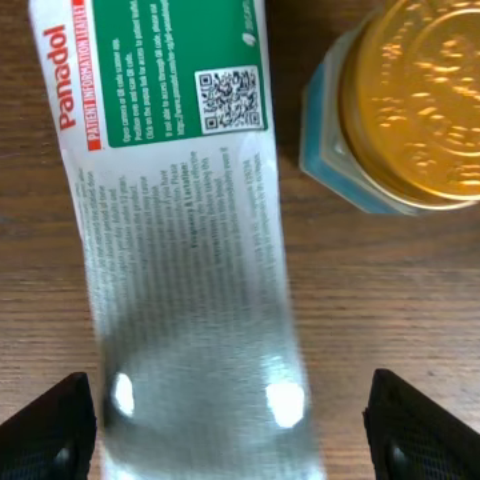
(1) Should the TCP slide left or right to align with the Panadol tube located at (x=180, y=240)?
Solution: Easy: left.
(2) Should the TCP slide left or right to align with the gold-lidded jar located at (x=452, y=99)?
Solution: Easy: right.
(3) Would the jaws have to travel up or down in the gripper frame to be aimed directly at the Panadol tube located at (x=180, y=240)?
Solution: Move the gripper up.
